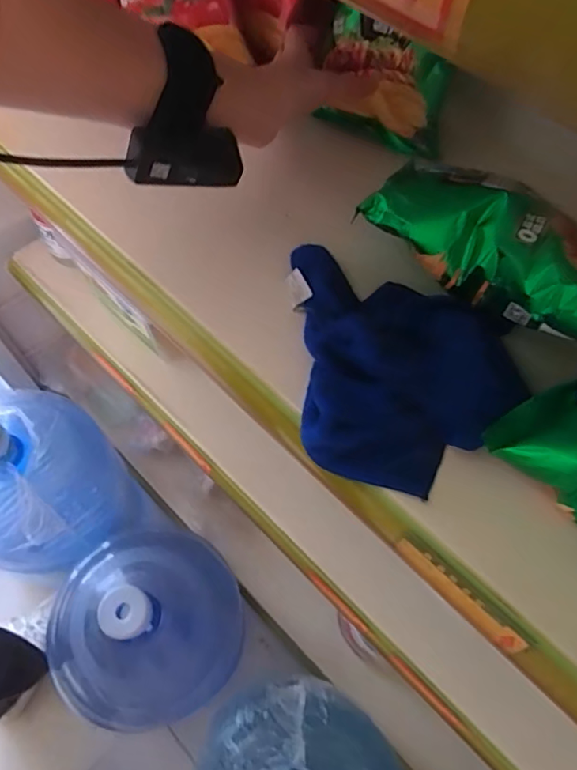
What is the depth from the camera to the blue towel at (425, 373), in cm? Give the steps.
Edge pixels: (302, 245), (425, 500)
Physical size parallel to the image plane ≈ 18.5 cm
Size in pixels = sqrt((425 - 302)^2 + (500 - 245)^2) = 283 px
Focal length ≈ 530 px
Depth = focal length * physical size / size in pixels = 530 * 18.5 / 283 = 34.6 cm
